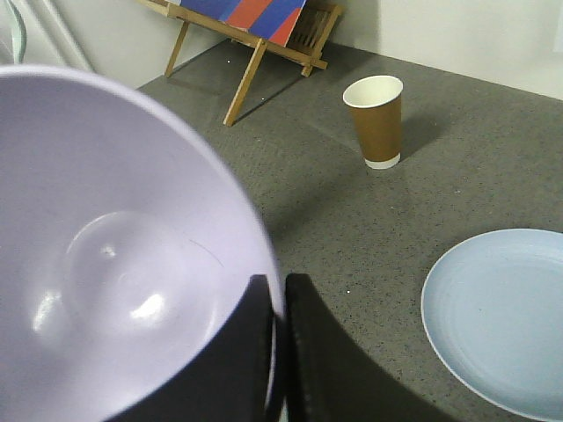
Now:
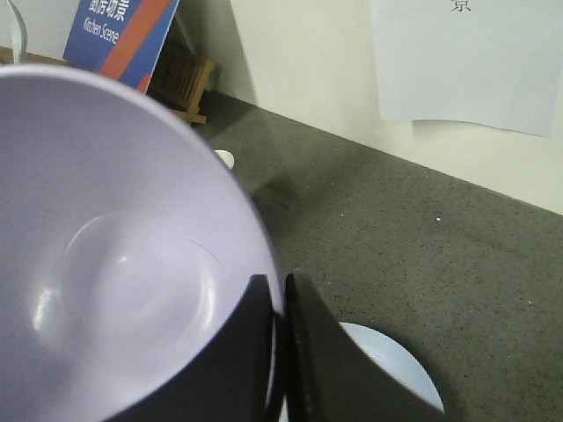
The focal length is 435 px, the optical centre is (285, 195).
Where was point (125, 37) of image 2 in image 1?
out of view
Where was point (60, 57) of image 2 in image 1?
[178, 3]
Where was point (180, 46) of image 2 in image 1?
out of view
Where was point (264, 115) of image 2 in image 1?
[389, 62]
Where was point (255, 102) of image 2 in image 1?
[379, 49]
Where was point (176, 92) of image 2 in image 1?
[299, 38]
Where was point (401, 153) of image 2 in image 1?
[553, 93]
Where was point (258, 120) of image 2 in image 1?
[383, 66]
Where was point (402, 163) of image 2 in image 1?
[555, 103]
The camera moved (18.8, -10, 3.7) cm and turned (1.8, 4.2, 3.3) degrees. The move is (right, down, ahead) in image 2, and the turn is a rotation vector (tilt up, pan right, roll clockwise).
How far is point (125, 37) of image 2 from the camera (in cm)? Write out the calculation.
In image 1: out of view, so can't triangulate
Depth: about 85.0 cm
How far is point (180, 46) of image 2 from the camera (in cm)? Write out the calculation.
In image 1: out of view, so can't triangulate
Depth: about 104.2 cm
